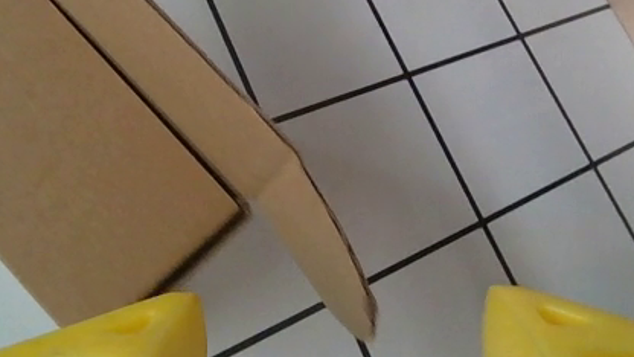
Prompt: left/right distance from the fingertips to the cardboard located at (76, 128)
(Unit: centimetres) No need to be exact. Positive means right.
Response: -7

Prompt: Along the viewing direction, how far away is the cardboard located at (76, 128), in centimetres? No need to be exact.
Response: 15

